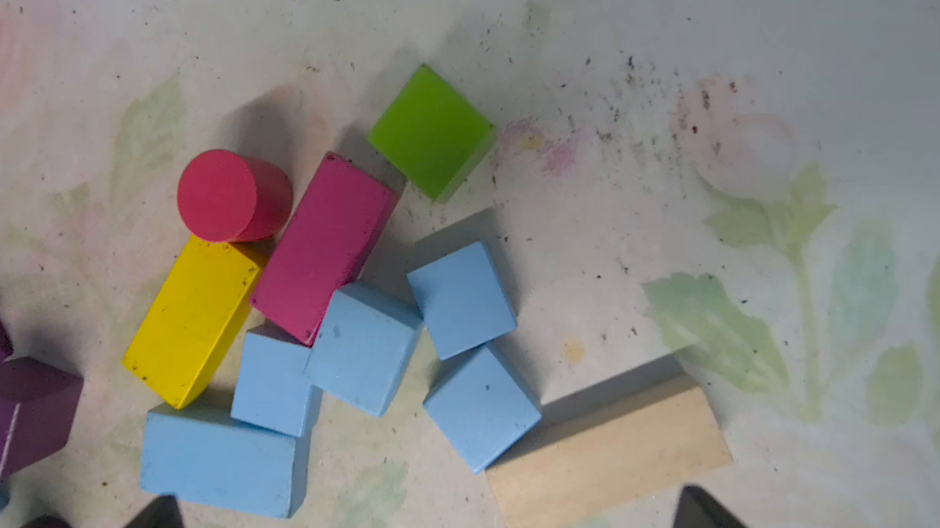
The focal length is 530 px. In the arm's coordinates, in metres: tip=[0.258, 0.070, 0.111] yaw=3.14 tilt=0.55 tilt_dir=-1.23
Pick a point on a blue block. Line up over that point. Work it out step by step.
Blue block: pixel (480, 403)
Going straight down, the gripper lands at: (471, 386)
Error right in the picture ≈ 0.004 m
Error up in the picture ≈ -0.005 m
Picture right, in the arm's axes = (cos(yaw), sin(yaw)) = (cos(3.14), sin(3.14)) = (-1.000, 0.002)
Picture up, in the arm's axes = (-sin(yaw), cos(yaw)) = (-0.002, -1.000)
Move = error right × picture right + error up × picture up = 0.004 × (-1.000, 0.002) + (-0.005) × (-0.002, -1.000) = (-0.004, 0.005) m
New position = tip + move = (0.258, 0.070) + (-0.004, 0.005) = (0.254, 0.075) m
Length of the move = √((-0.004)² + 0.005²) = 0.006 m
Lined up before moving (within 0.02 m)? 0.006 < 0.02, so yes
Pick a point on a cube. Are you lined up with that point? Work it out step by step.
Cube: pixel (371, 328)
Going straight down, the gripper lands at: (471, 386)
Error right in the picture ≈ -0.030 m
Error up in the picture ≈ 0.019 m
Picture right, in the arm's axes = (cos(yaw), sin(yaw)) = (cos(3.14), sin(3.14)) = (-1.000, 0.002)
Picture up, in the arm's axes = (-sin(yaw), cos(yaw)) = (-0.002, -1.000)
Move = error right × picture right + error up × picture up = -0.030 × (-1.000, 0.002) + 0.019 × (-0.002, -1.000) = (0.030, -0.019) m
New position = tip + move = (0.258, 0.070) + (0.030, -0.019) = (0.288, 0.051) m
Length of the move = √(0.030² + (-0.019)²) = 0.036 m
Lined up (within 0.02 m)? 0.036 ≥ 0.02, so no
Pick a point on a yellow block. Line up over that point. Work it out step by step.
Yellow block: pixel (193, 322)
Going straight down, the gripper lands at: (471, 386)
Error right in the picture ≈ -0.102 m
Error up in the picture ≈ 0.017 m
Picture right, in the arm's axes = (cos(yaw), sin(yaw)) = (cos(3.14), sin(3.14)) = (-1.000, 0.002)
Picture up, in the arm's axes = (-sin(yaw), cos(yaw)) = (-0.002, -1.000)
Move = error right × picture right + error up × picture up = -0.102 × (-1.000, 0.002) + 0.017 × (-0.002, -1.000) = (0.102, -0.017) m
New position = tip + move = (0.258, 0.070) + (0.102, -0.017) = (0.360, 0.053) m
Length of the move = √(0.102² + (-0.017)²) = 0.103 m
Lined up before moving (within 0.02 m)? 0.103 ≥ 0.02, so no
